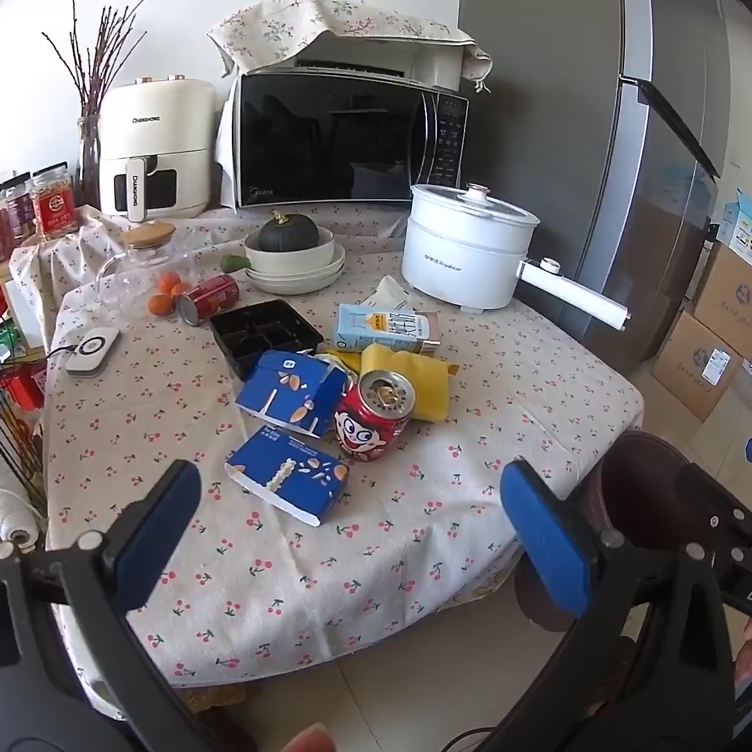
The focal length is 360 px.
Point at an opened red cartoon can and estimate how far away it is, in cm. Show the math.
Pixel: (373, 419)
Endpoints: (344, 394), (401, 431)
Span in pixels = sqrt((401 - 344)^2 + (431 - 394)^2) = 68 px
Actual span ≈ 5.4 cm
Depth = focal length * actual span / span in pixels = 360 * 5.4 / 68 = 28.6 cm
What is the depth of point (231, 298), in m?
0.503
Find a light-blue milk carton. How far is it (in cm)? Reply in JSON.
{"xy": [384, 330], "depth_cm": 40.1}
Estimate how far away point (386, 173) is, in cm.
62.1
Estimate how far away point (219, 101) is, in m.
0.538
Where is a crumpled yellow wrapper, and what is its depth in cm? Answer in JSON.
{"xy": [422, 376], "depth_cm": 34.6}
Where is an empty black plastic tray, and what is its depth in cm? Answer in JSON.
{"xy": [265, 335], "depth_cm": 43.3}
